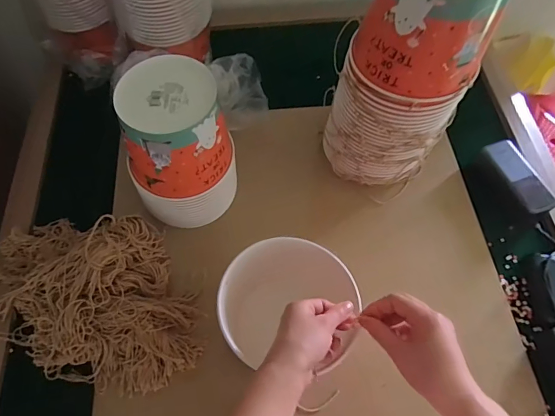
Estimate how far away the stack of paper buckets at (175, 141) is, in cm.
58.7
